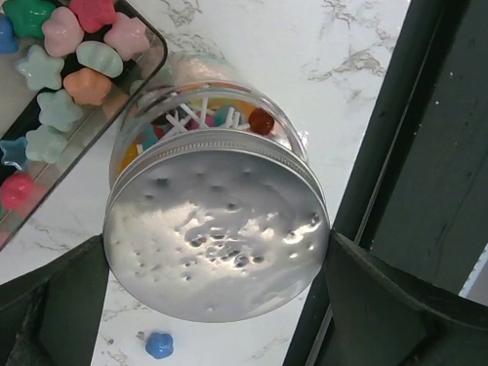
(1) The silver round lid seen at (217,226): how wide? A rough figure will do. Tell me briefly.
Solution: Something like 3 inches.
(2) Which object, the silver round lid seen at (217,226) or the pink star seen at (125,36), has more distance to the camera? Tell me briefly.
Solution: Looks like the pink star.
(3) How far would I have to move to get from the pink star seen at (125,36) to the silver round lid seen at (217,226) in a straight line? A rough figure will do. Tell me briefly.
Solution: Somewhere around 5 inches.
